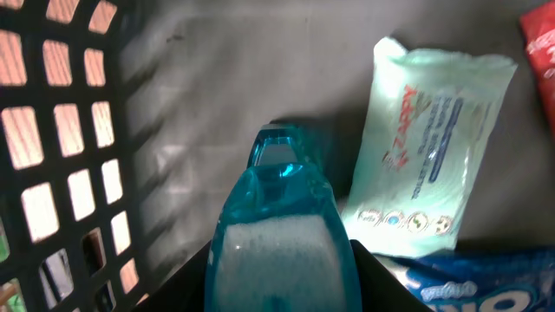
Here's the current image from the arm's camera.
How much is the width of the green packet at column 438, row 87? [centimeters] 7.0 cm
I'm curious how long the green packet at column 438, row 87 is. [centimeters] 12.5 cm
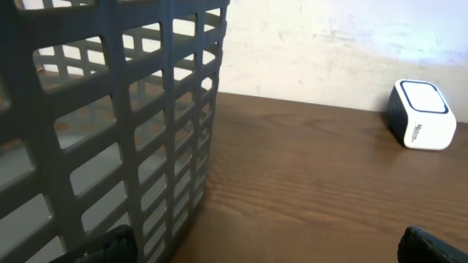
How much is the width of the white barcode scanner? [centimeters] 11.6 cm
